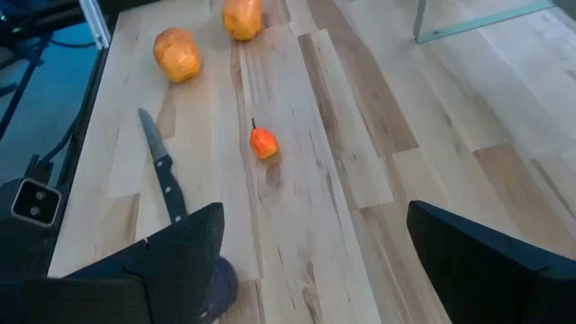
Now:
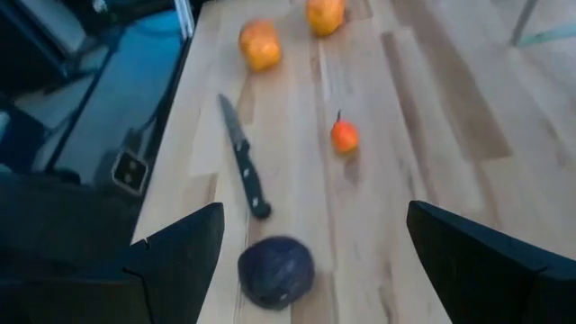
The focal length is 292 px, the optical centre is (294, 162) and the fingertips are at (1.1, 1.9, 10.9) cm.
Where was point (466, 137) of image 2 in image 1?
[378, 133]
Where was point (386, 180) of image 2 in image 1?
[306, 182]
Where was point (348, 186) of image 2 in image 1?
[271, 192]
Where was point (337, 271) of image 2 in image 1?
[262, 278]
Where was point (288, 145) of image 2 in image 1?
[211, 156]
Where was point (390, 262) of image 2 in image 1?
[312, 263]
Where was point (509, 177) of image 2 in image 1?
[416, 168]
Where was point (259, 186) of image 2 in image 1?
[182, 201]
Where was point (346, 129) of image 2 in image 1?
[264, 136]
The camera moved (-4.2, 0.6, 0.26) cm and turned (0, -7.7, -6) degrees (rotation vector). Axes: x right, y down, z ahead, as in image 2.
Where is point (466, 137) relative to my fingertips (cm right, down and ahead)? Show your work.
Same point in image 1: (378, 133)
Lens distortion: small
Corrected for the turn = (378, 133) rotated by (0, 7.7, 6) degrees = (425, 143)
Shift in x = 425 - 466 = -41 px
Pixels from centre = 425 - 294 = 131 px
Depth = (focal length × move right - pixels from centre × move ahead) / shift = (292 × (-4.2) - 131 × 0.26) / (-41) = (-1226.4 - 34.06) / (-41) = -1260.46 / (-41) = 30.7 cm
Right of the camera ≈ 18.3 cm
Down from the camera ≈ -2.7 cm
Offset = (right, down, depth) - fingertips = (18.3, -2.7, 30.7) - (1.1, 1.9, 10.9) = (17.2, -4.6, 19.8) cm
Would closing now pinch that exact spot? no
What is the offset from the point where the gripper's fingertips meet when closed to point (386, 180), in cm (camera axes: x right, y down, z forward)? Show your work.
Same point in image 1: (306, 182)
Lens distortion: small
Corrected for the turn = (306, 182) rotated by (0, 7.7, 6) degrees = (343, 186)
Shift in x = 343 - 386 = -43 px
Pixels from centre = 343 - 294 = 49 px
Depth = (focal length × move right - pixels from centre × move ahead) / shift = (292 × (-4.2) - 49 × 0.26) / (-43) = (-1226.4 - 12.74) / (-43) = -1239.14 / (-43) = 28.8 cm
Right of the camera = (x - centre x) × depth / focal length = (386 - 294) × 28.8 / 292 = 9.1 cm
Down from the camera = (y - centre y) × depth / focal length = (180 - 162) × 28.8 / 292 = 1.8 cm
Offset = (right, down, depth) - fingertips = (9.1, 1.8, 28.8) - (1.1, 1.9, 10.9) = (8.0, -0.1, 17.9) cm
Would closing now pinch that exact spot? no
